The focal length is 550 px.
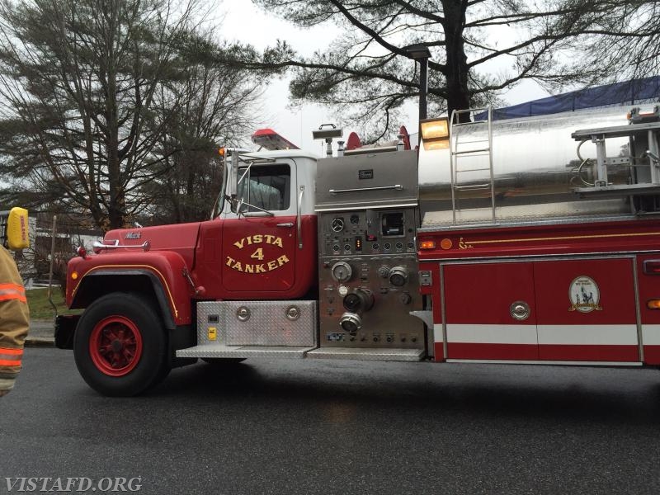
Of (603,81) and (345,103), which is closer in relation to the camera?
(603,81)

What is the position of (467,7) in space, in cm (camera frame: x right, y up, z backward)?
(239, 418, -964)

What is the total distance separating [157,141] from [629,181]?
11481 mm

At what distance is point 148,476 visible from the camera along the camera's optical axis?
139 inches

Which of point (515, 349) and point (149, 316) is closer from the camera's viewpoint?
point (515, 349)

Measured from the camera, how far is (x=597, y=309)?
13.9 ft

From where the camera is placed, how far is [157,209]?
48.8 ft

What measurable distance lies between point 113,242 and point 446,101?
6965mm

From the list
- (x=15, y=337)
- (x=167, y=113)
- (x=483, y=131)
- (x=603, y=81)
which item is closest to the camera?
(x=15, y=337)

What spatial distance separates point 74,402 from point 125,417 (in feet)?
2.81

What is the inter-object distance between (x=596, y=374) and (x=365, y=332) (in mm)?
3092

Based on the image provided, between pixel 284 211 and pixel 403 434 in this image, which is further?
pixel 284 211

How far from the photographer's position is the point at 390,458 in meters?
3.76

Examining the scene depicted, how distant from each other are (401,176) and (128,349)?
10.7ft

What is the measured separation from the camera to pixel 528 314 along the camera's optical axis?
440 centimetres

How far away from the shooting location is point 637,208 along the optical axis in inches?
164

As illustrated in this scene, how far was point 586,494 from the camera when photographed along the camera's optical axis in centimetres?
313

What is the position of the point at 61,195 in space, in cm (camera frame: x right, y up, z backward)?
(-638, 124, -1316)

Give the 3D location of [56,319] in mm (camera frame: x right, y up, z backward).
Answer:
(-2997, -791, -6074)

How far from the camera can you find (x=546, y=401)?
17.2ft

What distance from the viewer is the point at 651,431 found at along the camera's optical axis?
4.25m

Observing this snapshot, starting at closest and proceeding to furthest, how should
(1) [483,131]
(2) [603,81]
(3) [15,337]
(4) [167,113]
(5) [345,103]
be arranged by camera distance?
1. (3) [15,337]
2. (1) [483,131]
3. (2) [603,81]
4. (5) [345,103]
5. (4) [167,113]

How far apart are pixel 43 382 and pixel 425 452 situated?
4.64 meters
